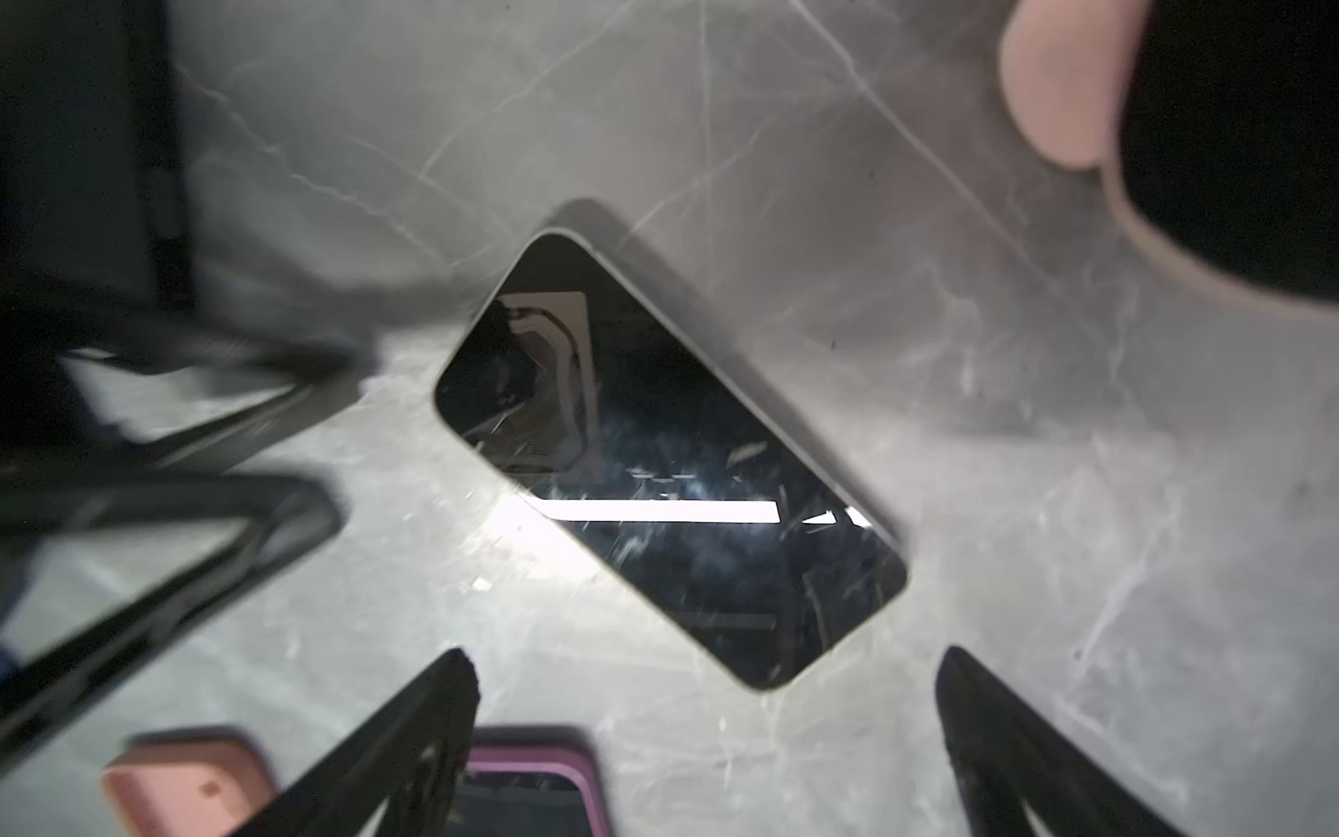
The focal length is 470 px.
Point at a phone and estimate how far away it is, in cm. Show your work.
Position in the image: (579, 396)
Endpoints: (487, 304), (836, 642)
Apparent size = sqrt((836 - 487)**2 + (642 - 304)**2) = 486 px
Physical size ~ 15.3 cm
Distance from the camera = focal length * physical size / apparent size = 470 * 15.3 / 486 = 14.8 cm
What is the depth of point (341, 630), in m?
0.181
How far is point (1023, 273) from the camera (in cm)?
12.6
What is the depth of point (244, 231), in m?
0.143
